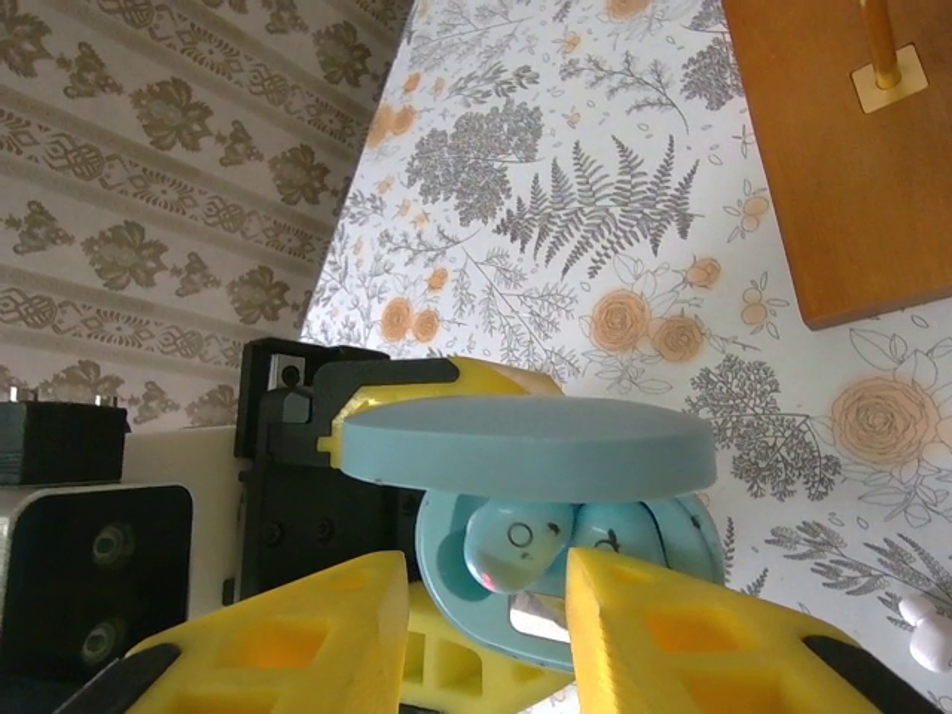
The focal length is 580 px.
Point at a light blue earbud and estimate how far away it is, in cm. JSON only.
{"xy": [622, 528], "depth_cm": 9.4}
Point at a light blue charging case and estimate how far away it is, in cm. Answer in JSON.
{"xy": [467, 449], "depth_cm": 7.5}
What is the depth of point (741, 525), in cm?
29.1
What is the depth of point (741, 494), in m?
0.293
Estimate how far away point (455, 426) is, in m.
0.080
